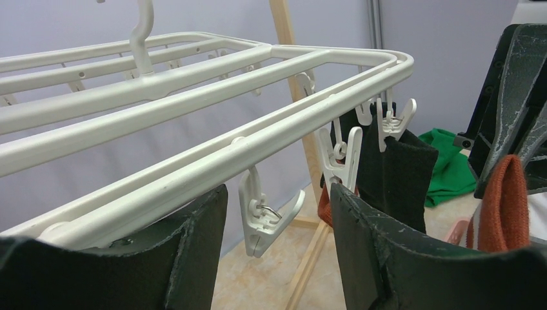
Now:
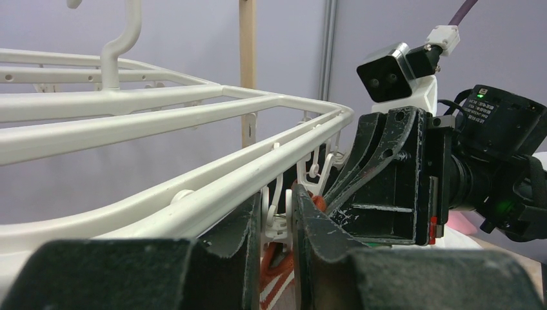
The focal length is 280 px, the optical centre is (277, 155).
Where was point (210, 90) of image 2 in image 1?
[244, 55]
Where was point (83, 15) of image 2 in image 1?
[123, 19]
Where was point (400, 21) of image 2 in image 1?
out of view
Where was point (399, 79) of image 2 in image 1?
out of view
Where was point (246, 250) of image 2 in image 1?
on the gripper
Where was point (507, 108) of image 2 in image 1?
moved
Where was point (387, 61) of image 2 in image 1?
moved
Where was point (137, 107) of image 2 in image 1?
[174, 87]
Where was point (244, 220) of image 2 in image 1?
on the gripper
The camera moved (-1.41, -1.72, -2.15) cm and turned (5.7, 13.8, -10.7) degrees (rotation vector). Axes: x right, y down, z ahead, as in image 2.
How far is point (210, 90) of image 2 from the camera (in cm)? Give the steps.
In image 1: (244, 55)
Lens distortion: small
With the camera's turn undone = (244, 55) rotated by (-5.7, -13.8, 10.7) degrees = (192, 70)
Shift in y = 70 - 90 = -20 px
Pixels from centre = 70 - 155 = -85 px
Depth = (focal length * move down - pixels from centre * move ahead) / shift = (280 * (-1.72) - (-85) * (-2.15)) / (-20) = (-481.6 - 182.75) / (-20) = -664.35 / (-20) = 33.2 cm
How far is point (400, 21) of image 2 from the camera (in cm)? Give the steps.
In image 1: out of view, so can't triangulate
Depth by eye: about 79.0 cm
